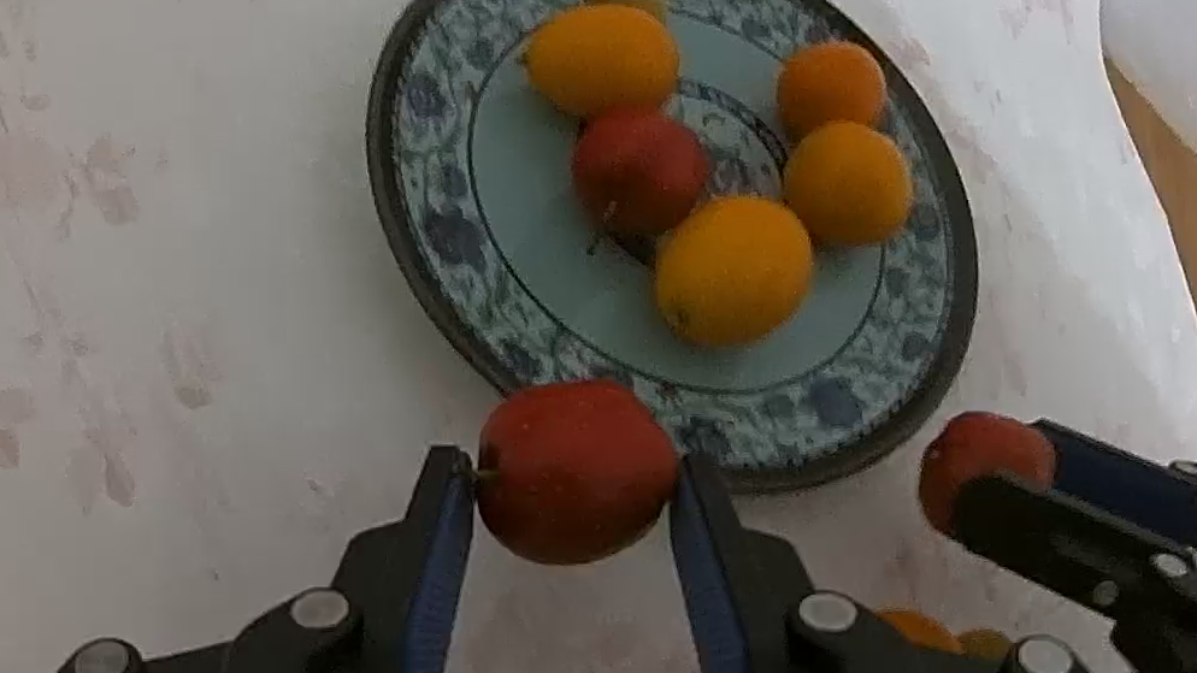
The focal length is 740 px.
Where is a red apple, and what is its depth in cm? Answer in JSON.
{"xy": [578, 466], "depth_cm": 10.7}
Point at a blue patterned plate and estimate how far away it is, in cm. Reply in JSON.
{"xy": [484, 222], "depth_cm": 17.5}
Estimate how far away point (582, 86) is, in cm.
17.6
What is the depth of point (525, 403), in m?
0.114
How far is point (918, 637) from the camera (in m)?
0.133
